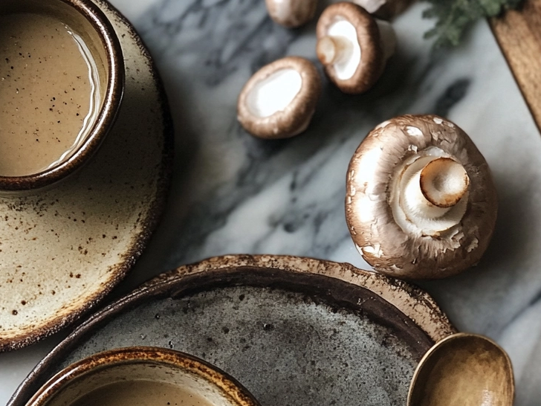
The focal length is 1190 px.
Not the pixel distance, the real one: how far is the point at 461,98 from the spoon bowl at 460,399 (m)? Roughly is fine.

0.13 meters

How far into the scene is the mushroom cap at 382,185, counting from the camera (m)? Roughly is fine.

0.46 meters

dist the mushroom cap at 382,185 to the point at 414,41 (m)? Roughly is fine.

0.08 meters

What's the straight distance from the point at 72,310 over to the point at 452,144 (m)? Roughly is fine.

0.16 meters

